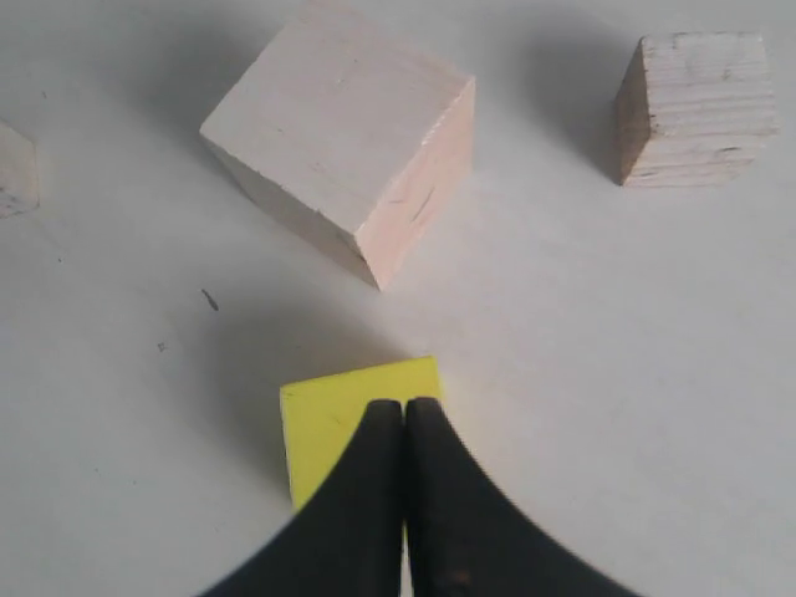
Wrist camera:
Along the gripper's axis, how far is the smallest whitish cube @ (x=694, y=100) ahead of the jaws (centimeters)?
That'd be 16.6cm.

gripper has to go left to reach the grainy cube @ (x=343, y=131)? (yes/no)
Yes.

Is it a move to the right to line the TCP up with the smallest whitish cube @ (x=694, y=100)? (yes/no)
Yes.

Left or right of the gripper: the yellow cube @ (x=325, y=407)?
Left for the yellow cube @ (x=325, y=407).

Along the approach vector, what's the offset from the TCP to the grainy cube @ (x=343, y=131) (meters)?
0.141m in the pointing direction.

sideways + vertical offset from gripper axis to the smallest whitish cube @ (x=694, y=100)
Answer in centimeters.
You'd move 12.5cm to the right and 5.2cm up.

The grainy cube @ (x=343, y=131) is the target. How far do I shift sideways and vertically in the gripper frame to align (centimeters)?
The gripper should go 2.0cm to the left and 4.3cm up.

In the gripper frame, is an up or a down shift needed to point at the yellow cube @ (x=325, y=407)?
Move down.

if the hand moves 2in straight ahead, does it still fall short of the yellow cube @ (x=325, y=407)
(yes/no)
Yes.

